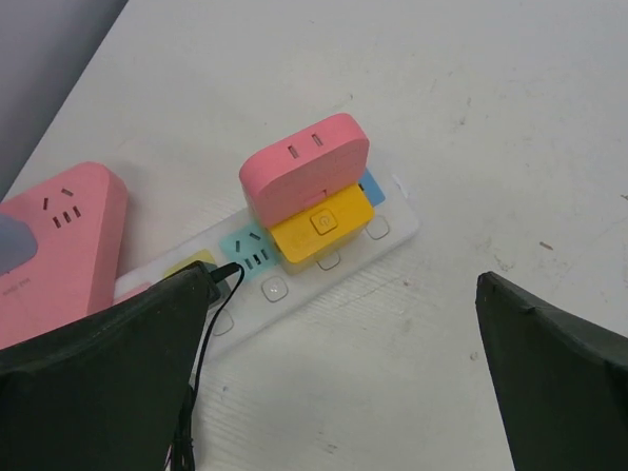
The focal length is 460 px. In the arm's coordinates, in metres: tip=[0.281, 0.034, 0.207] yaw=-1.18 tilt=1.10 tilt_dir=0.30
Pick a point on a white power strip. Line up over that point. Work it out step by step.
White power strip: pixel (270, 295)
Spot straight below the gripper: (309, 303)
Error right in the image ≈ -0.028 m
Error up in the image ≈ 0.004 m
Image right, in the arm's axes = (cos(yaw), sin(yaw)) = (cos(-1.18), sin(-1.18)) = (0.381, -0.925)
Image up, in the arm's axes = (-sin(yaw), cos(yaw)) = (0.925, 0.381)
Move = error right × image right + error up × image up = -0.028 × (0.381, -0.925) + 0.004 × (0.925, 0.381) = (-0.007, 0.027) m
Target = tip + move = (0.281, 0.034) + (-0.007, 0.027) = (0.274, 0.061) m
Length of the move = √((-0.007)² + 0.027²) = 0.028 m
Lined up to begin with (within 0.02 m)? 0.028 ≥ 0.02, so no
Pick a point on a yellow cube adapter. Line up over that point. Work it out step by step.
Yellow cube adapter: pixel (313, 232)
Spot straight below the gripper: (309, 303)
Error right in the image ≈ -0.003 m
Error up in the image ≈ 0.037 m
Image right, in the arm's axes = (cos(yaw), sin(yaw)) = (cos(-1.18), sin(-1.18)) = (0.381, -0.925)
Image up, in the arm's axes = (-sin(yaw), cos(yaw)) = (0.925, 0.381)
Move = error right × image right + error up × image up = -0.003 × (0.381, -0.925) + 0.037 × (0.925, 0.381) = (0.033, 0.017) m
Target = tip + move = (0.281, 0.034) + (0.033, 0.017) = (0.314, 0.051) m
Length of the move = √(0.033² + 0.017²) = 0.037 m
Lined up to begin with (within 0.02 m)? 0.037 ≥ 0.02, so no
